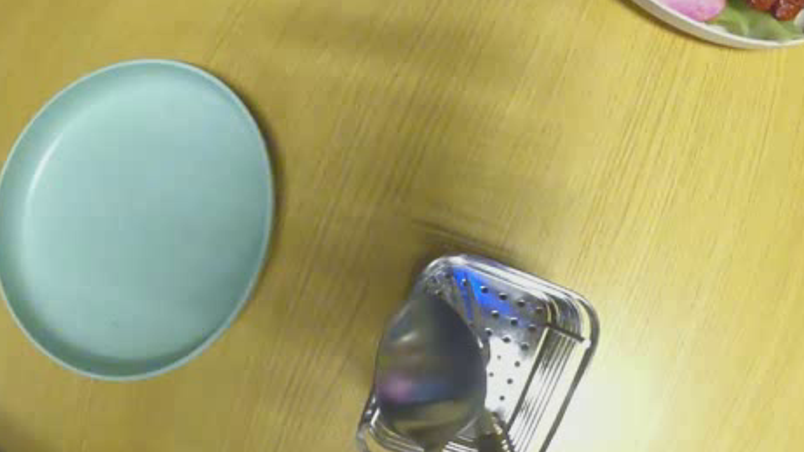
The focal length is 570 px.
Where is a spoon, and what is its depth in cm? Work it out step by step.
Position in the image: (429, 376)
Edge pixels: (379, 409), (475, 417)
Span in the image = √((475 − 379)² + (417 − 409)²) = 96 px
True span ≈ 2.9 cm
Depth = focal length × true span / span in the image = 570 × 2.9 / 96 = 17.2 cm
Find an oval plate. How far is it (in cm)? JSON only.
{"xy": [135, 178], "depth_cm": 30.5}
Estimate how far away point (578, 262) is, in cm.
30.1
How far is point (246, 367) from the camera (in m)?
0.31
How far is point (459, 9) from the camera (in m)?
0.30
